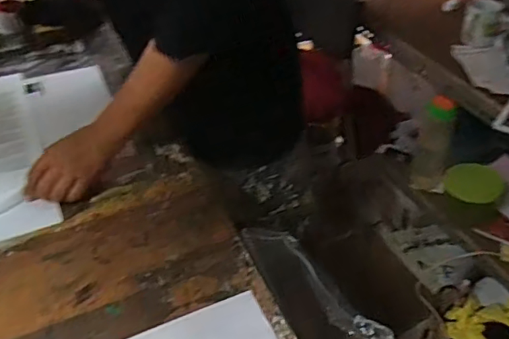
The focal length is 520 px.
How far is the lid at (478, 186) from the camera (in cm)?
136.7
